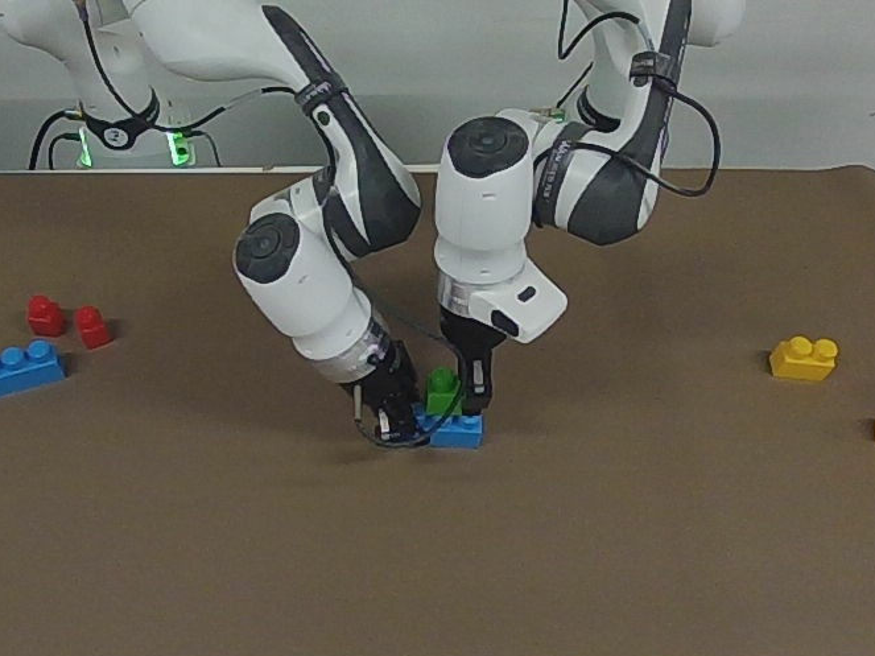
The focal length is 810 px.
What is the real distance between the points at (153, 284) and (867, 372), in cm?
94.8
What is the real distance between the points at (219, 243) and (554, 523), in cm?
59.5
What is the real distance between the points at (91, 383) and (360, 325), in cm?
41.7
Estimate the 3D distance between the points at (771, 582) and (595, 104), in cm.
76.4
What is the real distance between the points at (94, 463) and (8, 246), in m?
0.382
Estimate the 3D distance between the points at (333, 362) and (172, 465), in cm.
28.0
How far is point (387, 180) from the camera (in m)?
0.773
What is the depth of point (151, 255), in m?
1.136
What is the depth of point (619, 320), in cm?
108.6
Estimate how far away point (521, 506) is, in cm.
93.1
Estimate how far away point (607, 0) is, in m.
0.762
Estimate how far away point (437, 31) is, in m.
1.776
